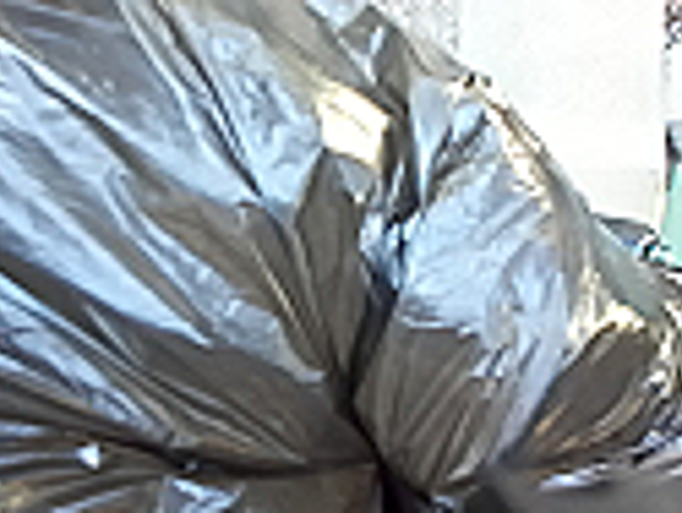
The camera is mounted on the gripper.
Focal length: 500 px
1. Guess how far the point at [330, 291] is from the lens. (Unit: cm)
Approximately 12.8 centimetres.
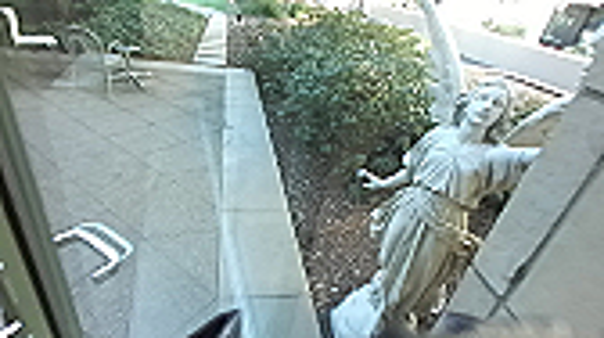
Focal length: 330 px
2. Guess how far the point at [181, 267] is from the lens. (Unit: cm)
Approximately 138.7 centimetres.
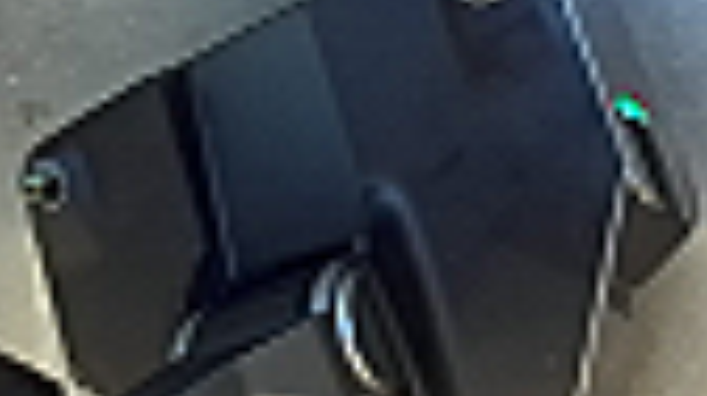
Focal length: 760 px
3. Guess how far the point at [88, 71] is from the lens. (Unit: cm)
Approximately 121.7 centimetres.
